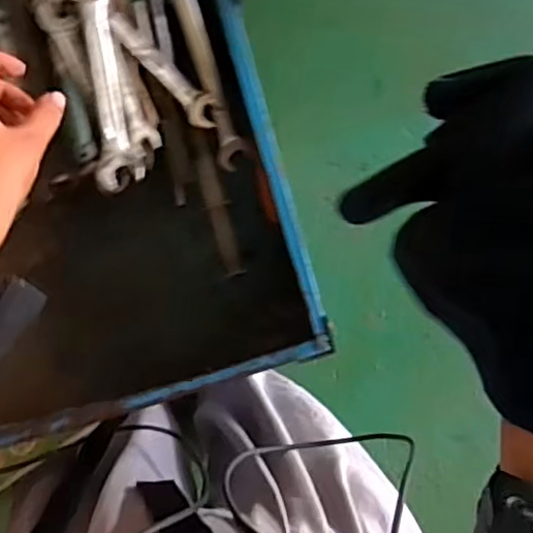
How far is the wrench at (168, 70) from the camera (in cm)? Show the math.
Opposite edges: (114, 11), (214, 127)
Real span parallel to the image plane ≈ 13.4 cm
Apparent span = √((214 − 114)² + (127 − 11)²) = 153 px
Focal length ≈ 640 px
Depth = focal length × real span / apparent span = 640 × 13.4 / 153 = 56.1 cm
